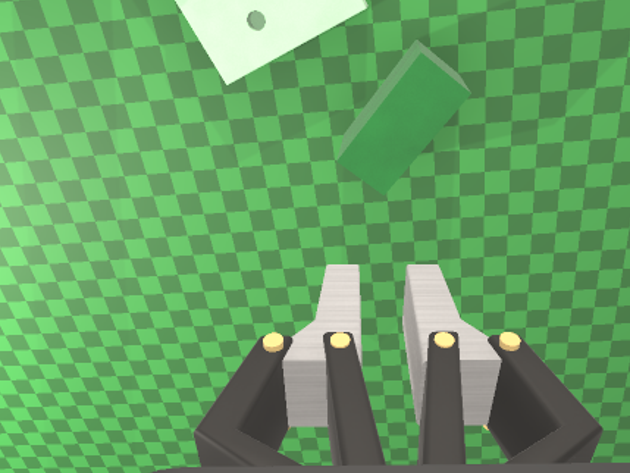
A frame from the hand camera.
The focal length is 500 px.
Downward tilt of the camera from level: 61 degrees
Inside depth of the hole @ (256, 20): 0.9 cm
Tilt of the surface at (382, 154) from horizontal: 0 degrees
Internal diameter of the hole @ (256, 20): 1.1 cm
